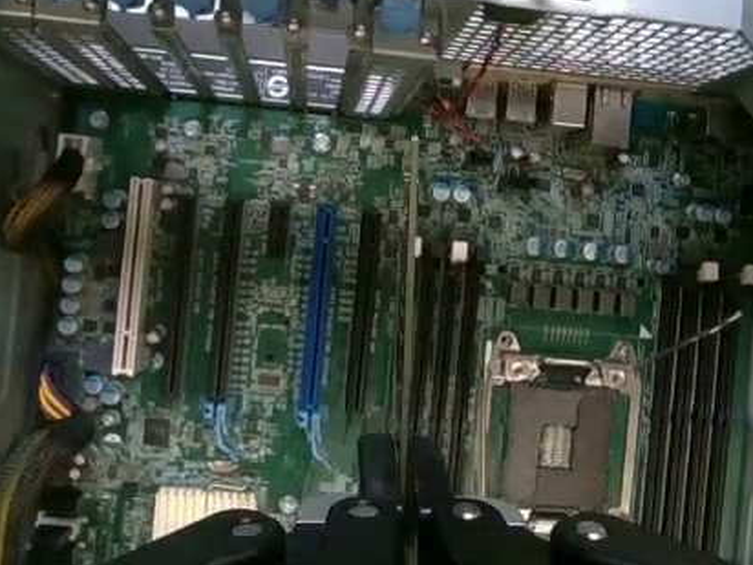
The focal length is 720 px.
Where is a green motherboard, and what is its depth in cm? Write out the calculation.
Position in the image: (269, 306)
Edge pixels: (53, 332), (656, 330)
Apparent size = sqrt((656 - 53)**2 + (332 - 330)**2) = 603 px
Actual size ~ 27.6 cm
Distance = focal length * actual size / apparent size = 720 * 27.6 / 603 = 33.0 cm
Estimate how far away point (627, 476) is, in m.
0.34
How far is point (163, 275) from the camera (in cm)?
32.4
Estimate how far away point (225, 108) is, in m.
0.33
